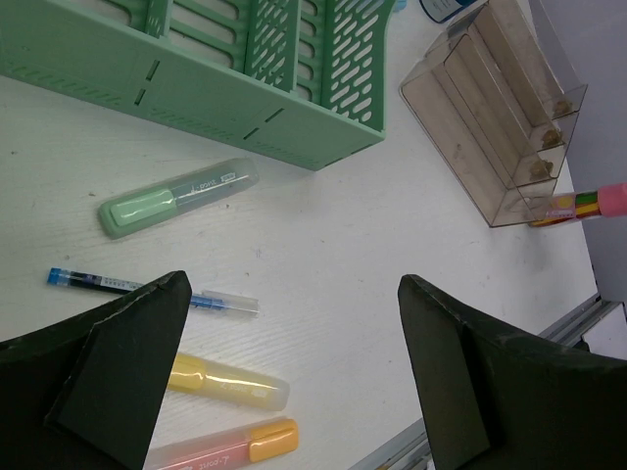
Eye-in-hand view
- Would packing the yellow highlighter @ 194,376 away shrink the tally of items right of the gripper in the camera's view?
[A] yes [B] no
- B
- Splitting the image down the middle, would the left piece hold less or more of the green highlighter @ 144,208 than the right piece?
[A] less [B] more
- B
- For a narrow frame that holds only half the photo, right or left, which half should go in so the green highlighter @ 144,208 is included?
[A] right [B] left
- B
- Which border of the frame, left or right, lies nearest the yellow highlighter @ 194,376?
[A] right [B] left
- B
